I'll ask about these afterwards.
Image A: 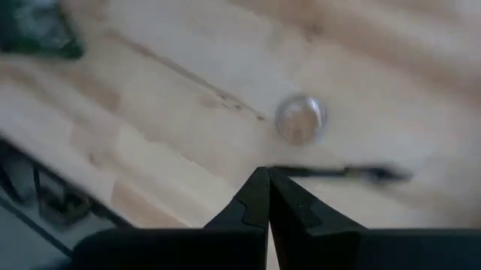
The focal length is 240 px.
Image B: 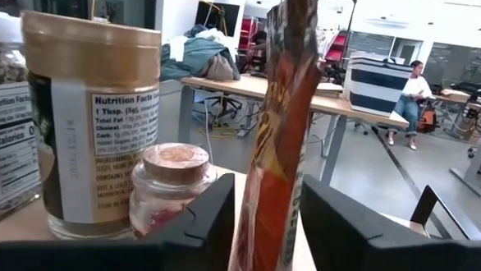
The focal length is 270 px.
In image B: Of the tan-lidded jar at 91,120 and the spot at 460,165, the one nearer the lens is the tan-lidded jar at 91,120.
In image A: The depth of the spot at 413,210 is 23 centimetres.
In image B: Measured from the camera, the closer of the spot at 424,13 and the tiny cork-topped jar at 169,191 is the tiny cork-topped jar at 169,191.
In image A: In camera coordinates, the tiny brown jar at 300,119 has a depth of 25 centimetres.
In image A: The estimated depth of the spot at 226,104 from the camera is 27 centimetres.
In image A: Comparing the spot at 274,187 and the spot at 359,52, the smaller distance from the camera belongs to the spot at 274,187.
